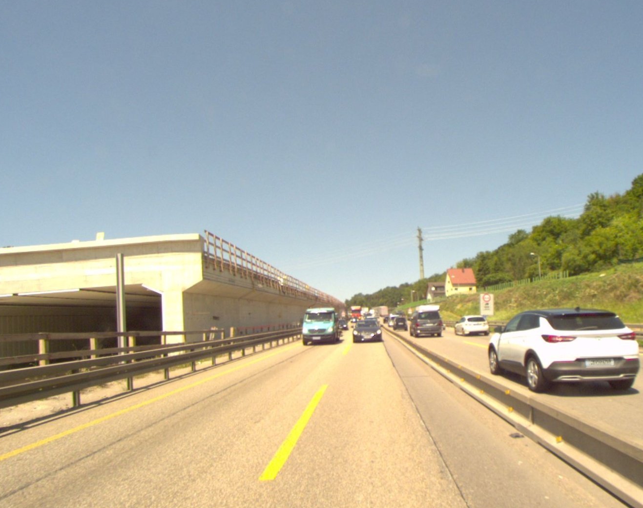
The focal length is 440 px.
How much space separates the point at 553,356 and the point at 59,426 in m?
8.46

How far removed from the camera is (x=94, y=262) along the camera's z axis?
2516 cm

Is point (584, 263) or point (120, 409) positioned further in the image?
point (584, 263)

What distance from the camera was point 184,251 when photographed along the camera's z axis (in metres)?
24.6

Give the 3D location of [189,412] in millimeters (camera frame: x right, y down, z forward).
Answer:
(-2494, 3048, 8448)

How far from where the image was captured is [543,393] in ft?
27.1

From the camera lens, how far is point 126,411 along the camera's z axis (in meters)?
8.87

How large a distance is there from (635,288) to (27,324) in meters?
54.7

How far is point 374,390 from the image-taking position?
958 centimetres

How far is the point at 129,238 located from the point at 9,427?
1803 cm

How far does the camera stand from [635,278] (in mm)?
43912

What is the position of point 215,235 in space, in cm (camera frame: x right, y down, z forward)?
(-585, -86, 2645)

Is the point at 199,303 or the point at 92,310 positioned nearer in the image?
the point at 199,303

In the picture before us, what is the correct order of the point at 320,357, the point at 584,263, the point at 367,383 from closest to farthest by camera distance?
the point at 367,383, the point at 320,357, the point at 584,263

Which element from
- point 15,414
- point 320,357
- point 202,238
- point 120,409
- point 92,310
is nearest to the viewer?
point 15,414

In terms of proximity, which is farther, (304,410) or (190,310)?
(190,310)

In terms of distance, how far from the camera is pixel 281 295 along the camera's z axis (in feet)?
146

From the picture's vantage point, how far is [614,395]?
5.67 m

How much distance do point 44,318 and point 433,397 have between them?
3893 cm

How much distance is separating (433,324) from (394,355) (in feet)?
37.9

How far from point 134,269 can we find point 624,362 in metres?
23.6

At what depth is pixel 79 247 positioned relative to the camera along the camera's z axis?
984 inches

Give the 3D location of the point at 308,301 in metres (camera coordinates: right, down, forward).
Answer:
(-1.52, 6.93, 63.98)
